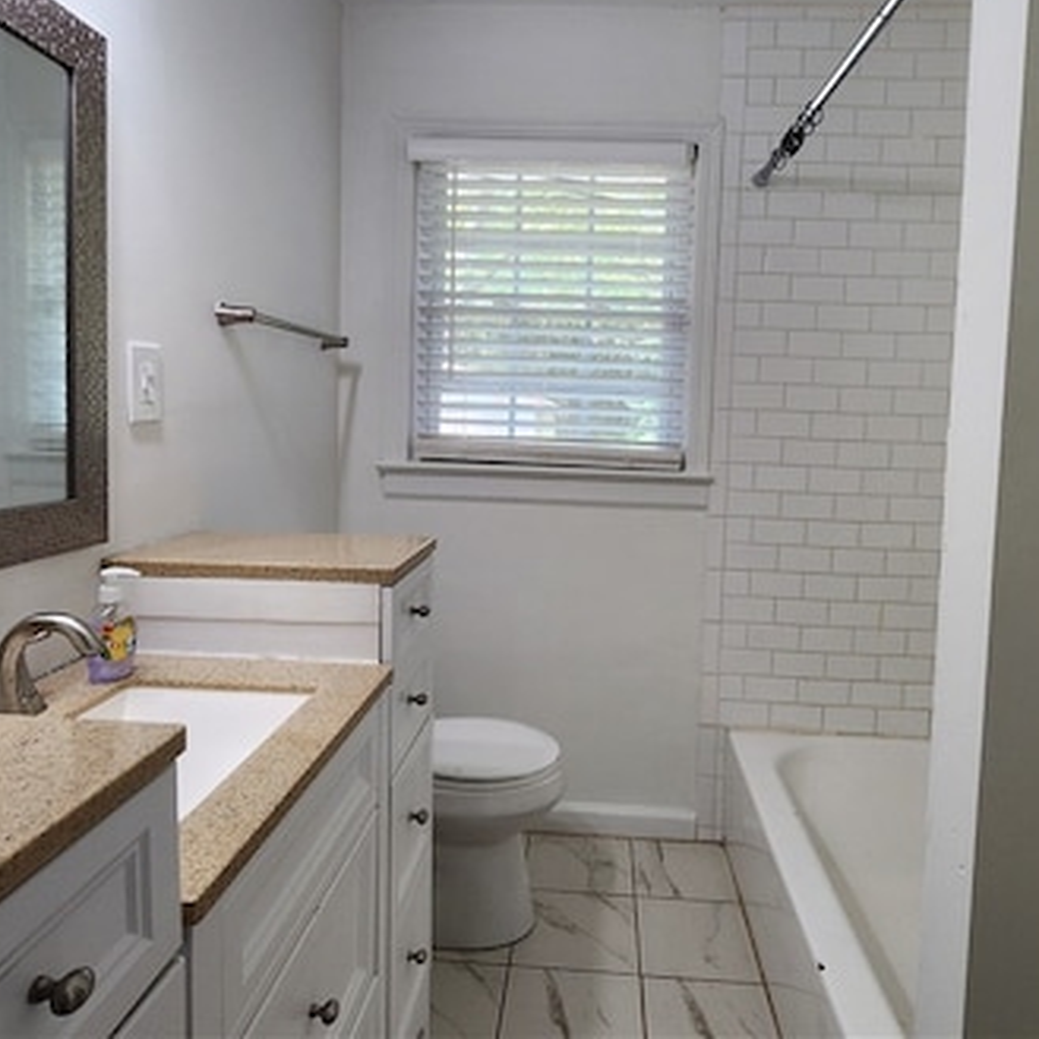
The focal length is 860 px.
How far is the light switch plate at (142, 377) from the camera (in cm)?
152.1
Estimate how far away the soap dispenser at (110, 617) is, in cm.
127.0
